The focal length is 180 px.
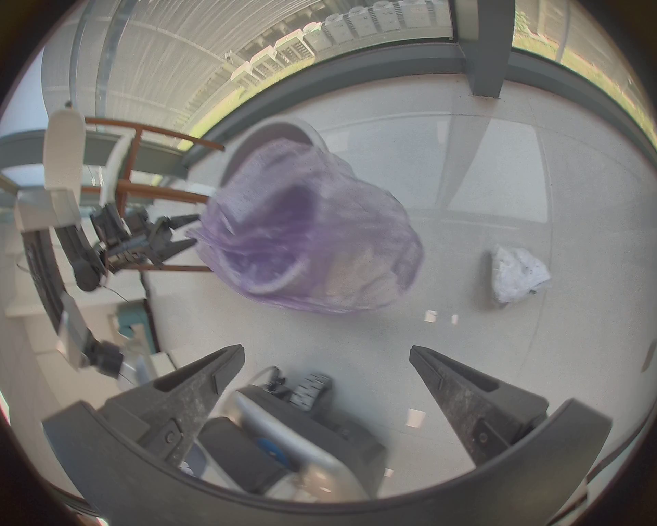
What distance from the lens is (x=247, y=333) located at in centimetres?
61.4

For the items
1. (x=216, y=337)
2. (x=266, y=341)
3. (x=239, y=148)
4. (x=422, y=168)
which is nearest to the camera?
(x=239, y=148)

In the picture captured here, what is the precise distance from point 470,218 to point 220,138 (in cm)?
92.5

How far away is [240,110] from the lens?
50.4 cm

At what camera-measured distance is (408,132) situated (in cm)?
30.5

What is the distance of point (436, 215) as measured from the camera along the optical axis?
300mm

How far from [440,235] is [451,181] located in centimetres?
10.7

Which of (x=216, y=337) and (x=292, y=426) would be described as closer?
(x=292, y=426)

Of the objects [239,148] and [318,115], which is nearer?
[239,148]

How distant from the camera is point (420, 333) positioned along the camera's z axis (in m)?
0.325

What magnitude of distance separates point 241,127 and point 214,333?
3.149 ft

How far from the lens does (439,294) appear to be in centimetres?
30.5

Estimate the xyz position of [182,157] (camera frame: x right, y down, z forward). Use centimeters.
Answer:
(-88.7, -64.7, 79.7)

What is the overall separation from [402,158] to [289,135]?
0.248 m

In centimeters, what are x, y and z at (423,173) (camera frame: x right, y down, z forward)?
(19.1, -17.7, 30.3)

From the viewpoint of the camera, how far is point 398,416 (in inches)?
13.58

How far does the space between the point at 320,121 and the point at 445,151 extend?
12.88 inches

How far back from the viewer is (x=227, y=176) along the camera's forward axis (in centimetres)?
23.9

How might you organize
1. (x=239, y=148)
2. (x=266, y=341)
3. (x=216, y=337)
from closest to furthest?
(x=239, y=148) → (x=266, y=341) → (x=216, y=337)

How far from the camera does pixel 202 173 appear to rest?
0.758 metres

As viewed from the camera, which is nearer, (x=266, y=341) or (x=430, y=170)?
(x=430, y=170)

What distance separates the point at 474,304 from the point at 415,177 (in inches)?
10.77

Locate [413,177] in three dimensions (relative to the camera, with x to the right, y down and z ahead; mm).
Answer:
(173, -172, 313)
